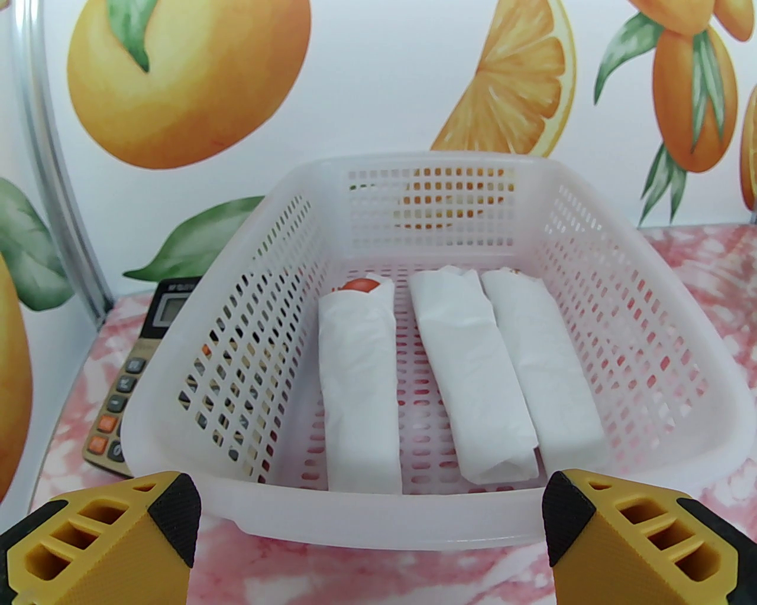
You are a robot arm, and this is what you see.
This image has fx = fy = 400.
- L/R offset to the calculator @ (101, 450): left: 177 millimetres
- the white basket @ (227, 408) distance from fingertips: 130 millimetres
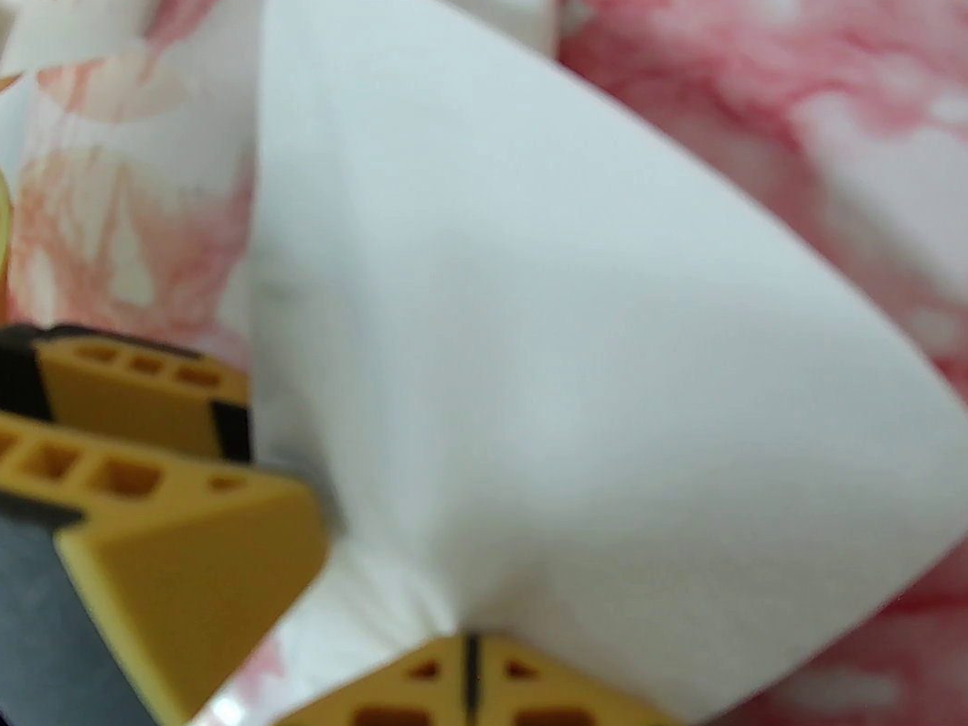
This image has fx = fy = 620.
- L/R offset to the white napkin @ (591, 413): right: 10 millimetres
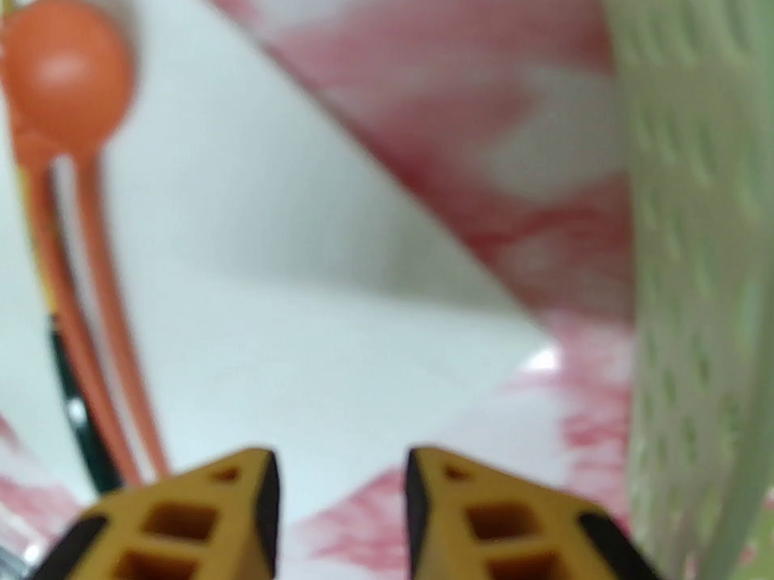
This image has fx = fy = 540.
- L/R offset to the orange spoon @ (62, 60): left: 70 millimetres
